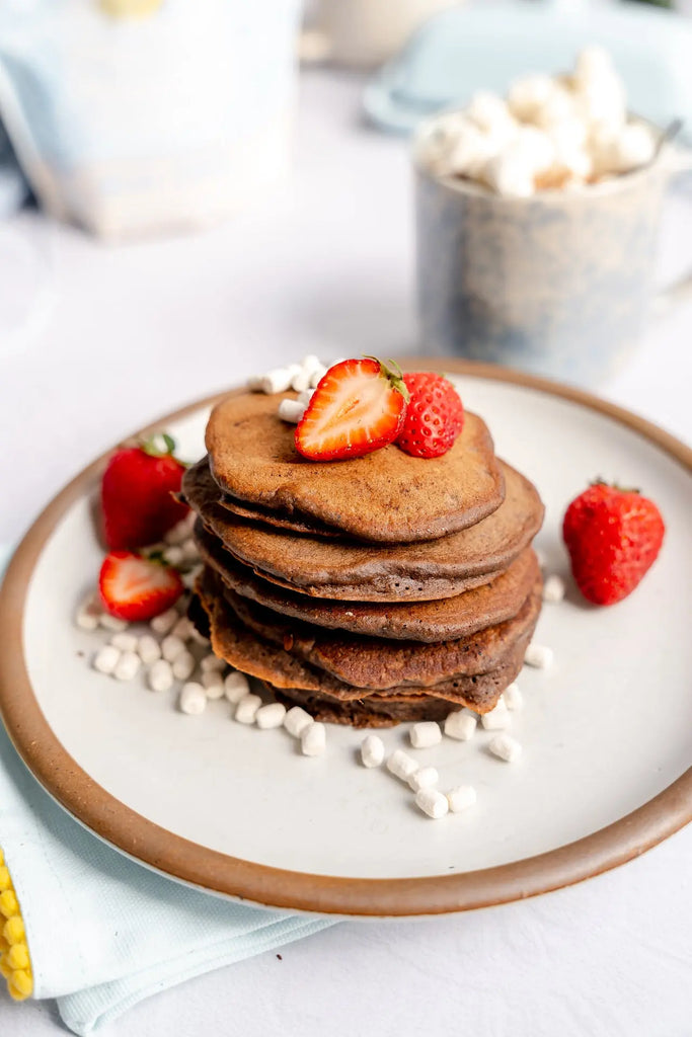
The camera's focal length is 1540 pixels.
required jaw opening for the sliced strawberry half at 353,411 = 2.7cm.
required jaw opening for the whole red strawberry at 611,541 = 3.2cm.
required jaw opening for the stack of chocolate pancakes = 11.1cm.
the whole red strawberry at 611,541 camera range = 50.6cm.
